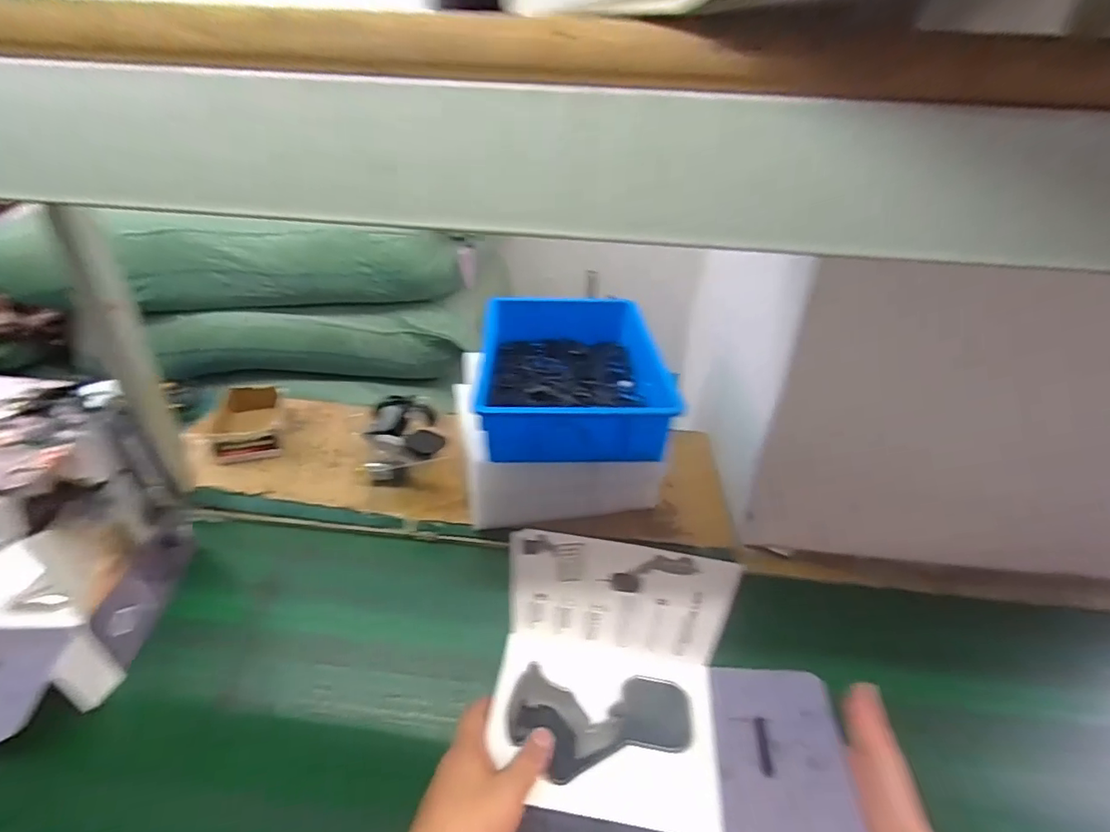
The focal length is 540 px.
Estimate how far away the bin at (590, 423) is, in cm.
86.6
